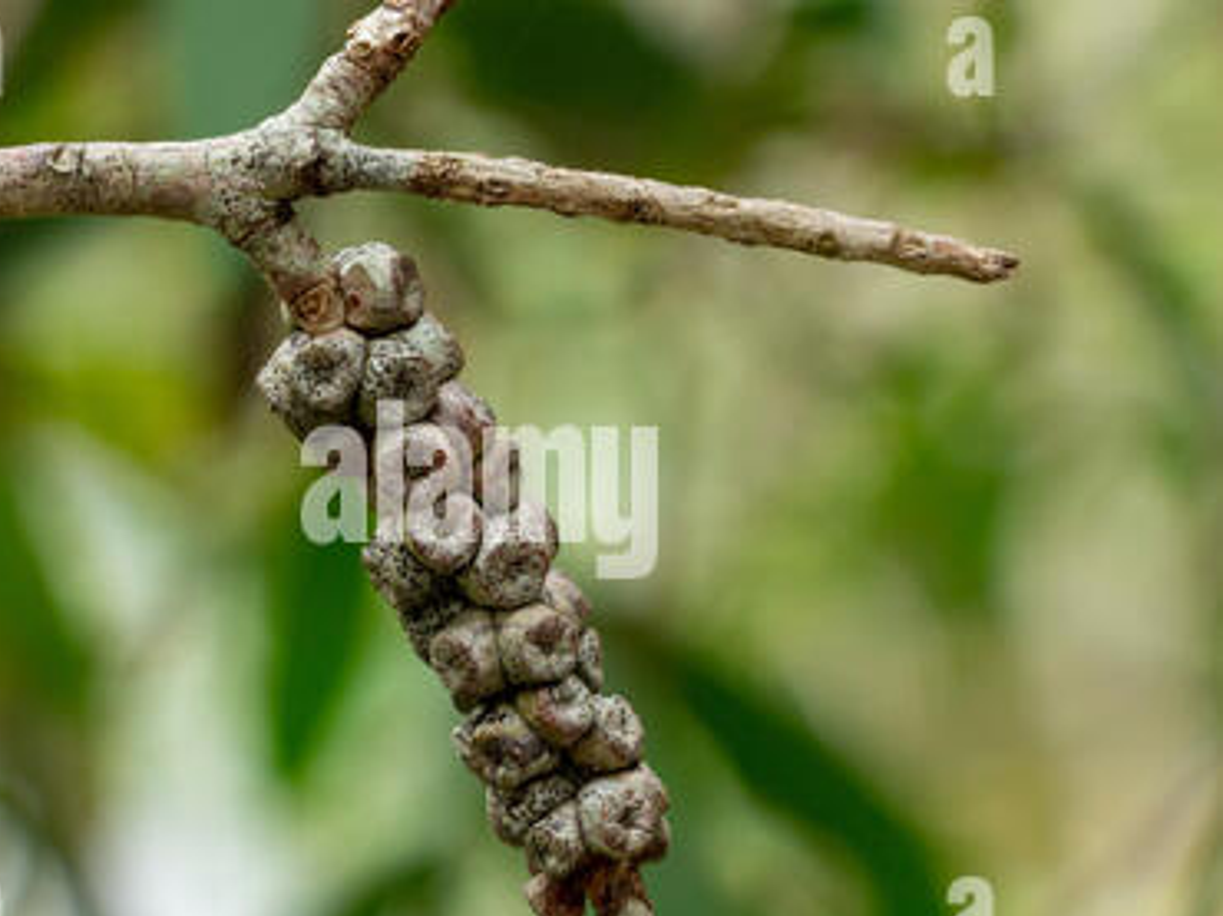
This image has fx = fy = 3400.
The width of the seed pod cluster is 7 mm.
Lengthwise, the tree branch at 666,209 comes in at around 29 mm.
